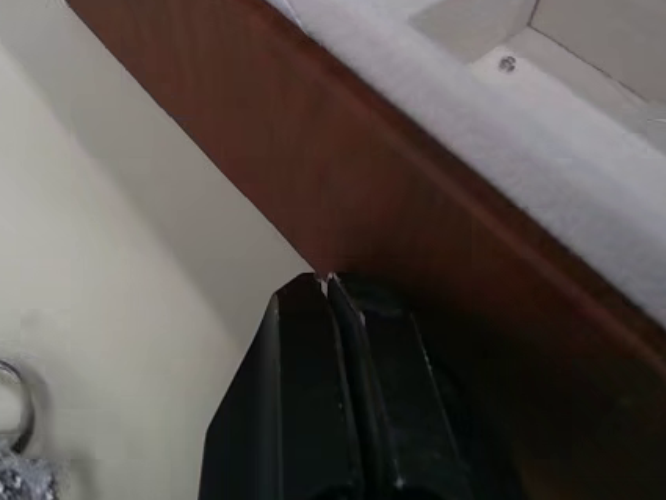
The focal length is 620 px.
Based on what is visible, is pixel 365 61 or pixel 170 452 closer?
pixel 365 61

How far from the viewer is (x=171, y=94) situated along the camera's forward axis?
0.126 meters

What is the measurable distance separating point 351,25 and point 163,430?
70 millimetres

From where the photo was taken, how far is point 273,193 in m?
0.110

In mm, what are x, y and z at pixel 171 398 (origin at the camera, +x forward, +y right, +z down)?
(104, -28, 25)

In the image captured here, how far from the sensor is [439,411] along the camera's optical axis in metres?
0.068

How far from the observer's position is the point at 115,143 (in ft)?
0.436

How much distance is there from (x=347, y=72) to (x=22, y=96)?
10.2cm

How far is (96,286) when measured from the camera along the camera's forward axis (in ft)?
0.377

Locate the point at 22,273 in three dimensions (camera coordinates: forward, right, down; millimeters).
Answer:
(116, -61, 5)

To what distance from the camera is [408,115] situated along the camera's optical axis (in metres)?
0.070

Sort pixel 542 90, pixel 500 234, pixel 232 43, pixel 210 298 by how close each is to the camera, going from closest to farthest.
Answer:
pixel 500 234
pixel 232 43
pixel 210 298
pixel 542 90

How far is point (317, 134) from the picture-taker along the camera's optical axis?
0.273 ft

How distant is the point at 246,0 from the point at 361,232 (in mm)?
35

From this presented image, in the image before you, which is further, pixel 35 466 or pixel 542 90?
pixel 542 90

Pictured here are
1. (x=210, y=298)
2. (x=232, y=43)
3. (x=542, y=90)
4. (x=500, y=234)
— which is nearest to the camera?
(x=500, y=234)

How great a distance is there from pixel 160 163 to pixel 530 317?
88 millimetres

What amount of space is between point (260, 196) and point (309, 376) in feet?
0.187

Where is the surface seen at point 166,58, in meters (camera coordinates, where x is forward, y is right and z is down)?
(0.115, -0.032, -0.037)

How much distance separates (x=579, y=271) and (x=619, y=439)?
2.1cm

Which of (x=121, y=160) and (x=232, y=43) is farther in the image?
(x=121, y=160)

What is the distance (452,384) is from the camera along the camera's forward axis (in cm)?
7.5

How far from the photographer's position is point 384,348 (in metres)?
0.074
